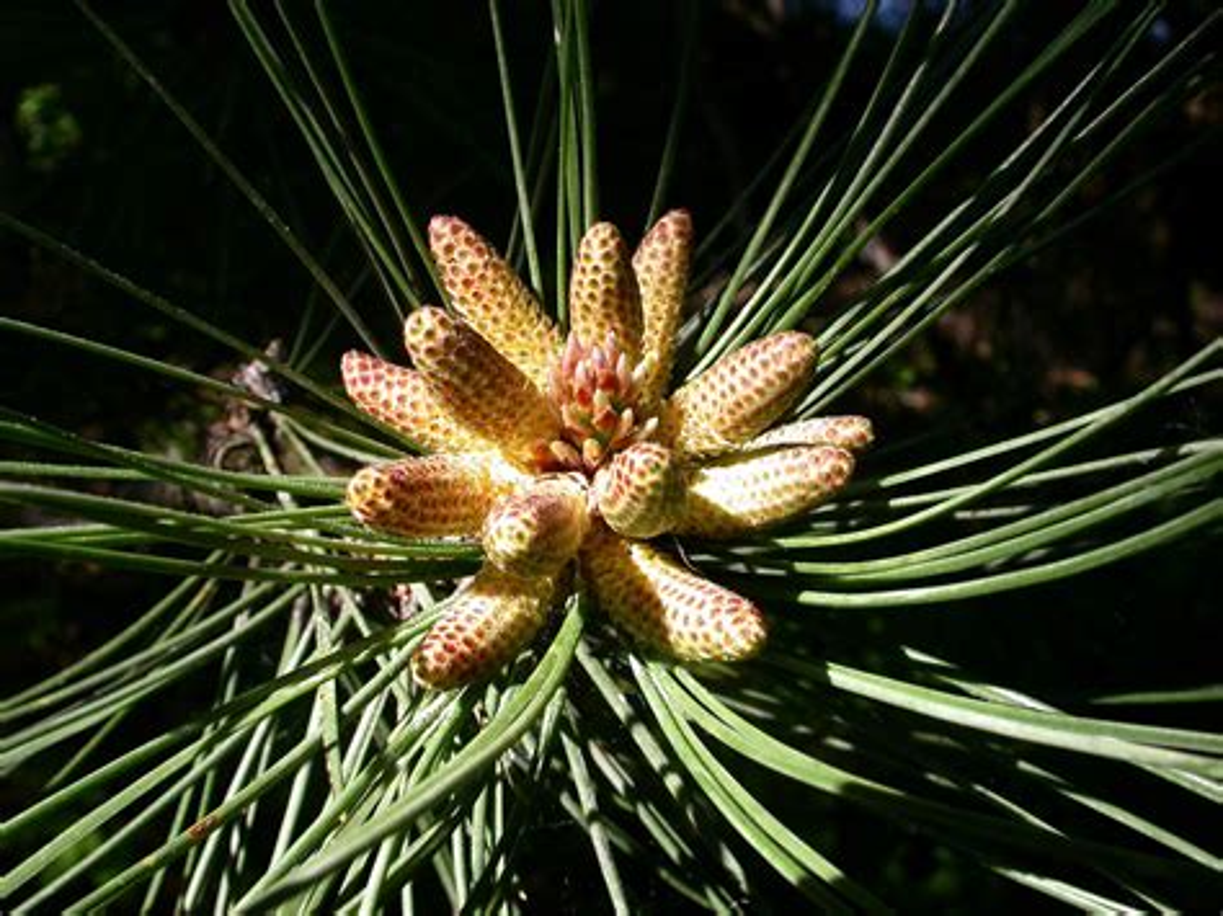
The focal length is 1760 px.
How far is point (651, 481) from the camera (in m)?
0.19
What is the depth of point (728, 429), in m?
0.20
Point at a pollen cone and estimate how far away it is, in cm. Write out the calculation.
Position in the image: (661, 295)
Edges: (651, 406), (669, 212)
Size in the image = sqrt((669 - 651)**2 + (406 - 212)**2) = 195 px
Physical size ~ 2.3 cm
Distance from the camera = focal length * physical size / size in the image = 1760 * 2.3 / 195 = 20.8 cm
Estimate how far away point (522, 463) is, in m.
0.21
